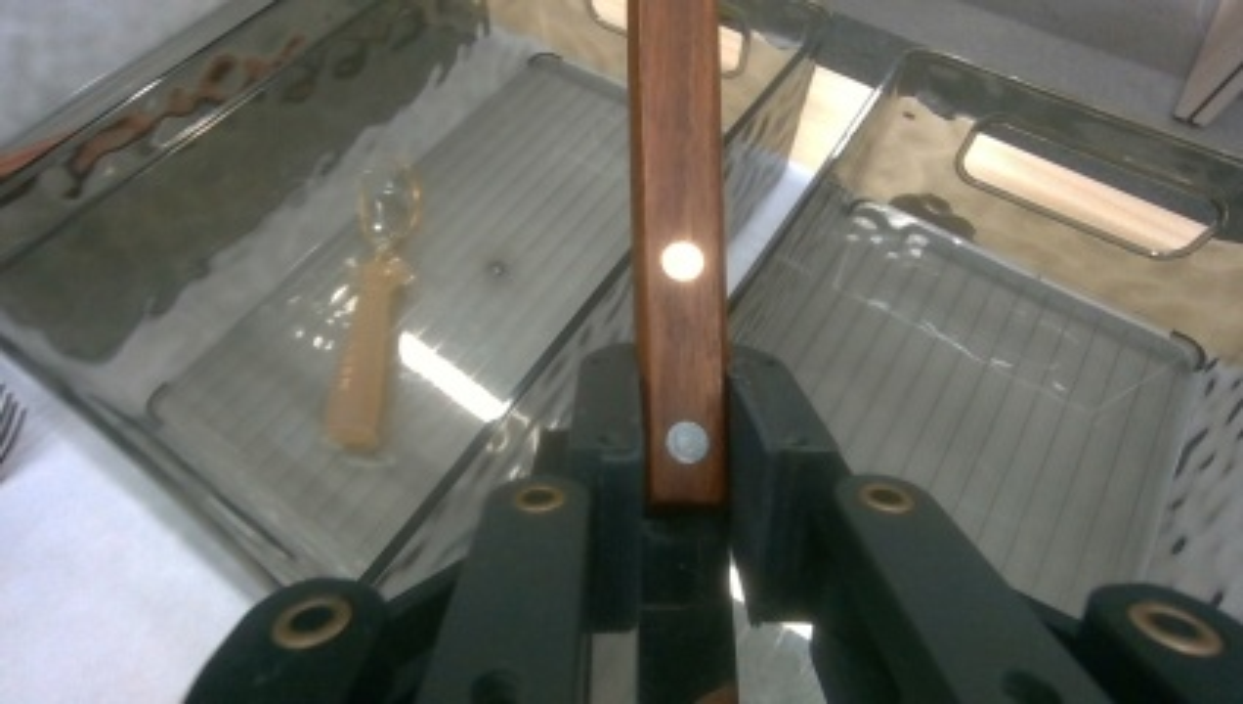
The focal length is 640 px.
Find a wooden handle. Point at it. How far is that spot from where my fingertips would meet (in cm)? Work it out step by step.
Where the fingertips would meet: pixel (671, 389), depth ~ 11.2 cm
Wooden handle: pixel (356, 397), depth ~ 23.8 cm
Forward = object depth - fingertip depth = 23.8 - 11.2 = 12.6 cm
Right of the fingertips ~ -10.8 cm
Down from the fingertips ~ 1.0 cm
Total distance = sqrt(forward**2 + right**2 + down**2) = sqrt(12.6**2 + (-10.8)**2 + 1.0**2) = 16.6 cm
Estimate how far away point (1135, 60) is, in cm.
119.4
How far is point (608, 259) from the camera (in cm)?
27.6
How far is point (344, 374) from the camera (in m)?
0.243
